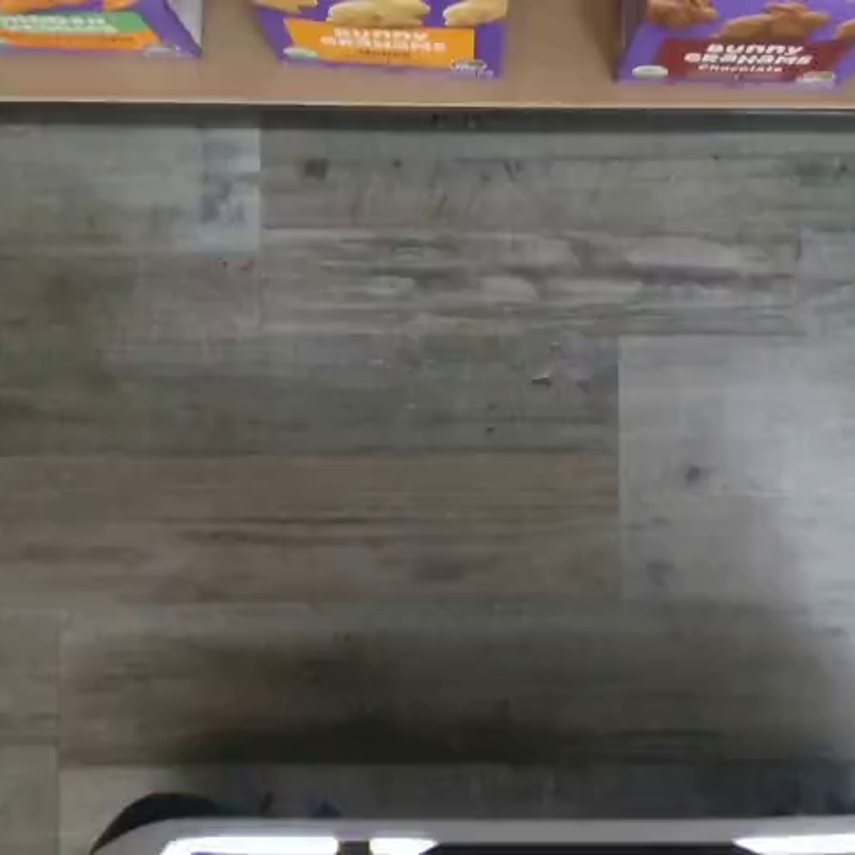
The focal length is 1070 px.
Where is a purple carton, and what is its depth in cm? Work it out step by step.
Location: (453, 36)
Edges: (268, 39), (503, 39)
Span in the image = 503 - 268 = 235 px
Real span ~ 13.7 cm
Distance = focal length * real span / span in the image = 1070 * 13.7 / 235 = 62.4 cm
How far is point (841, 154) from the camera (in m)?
0.748
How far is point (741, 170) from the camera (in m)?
0.748
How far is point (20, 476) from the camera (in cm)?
74.4
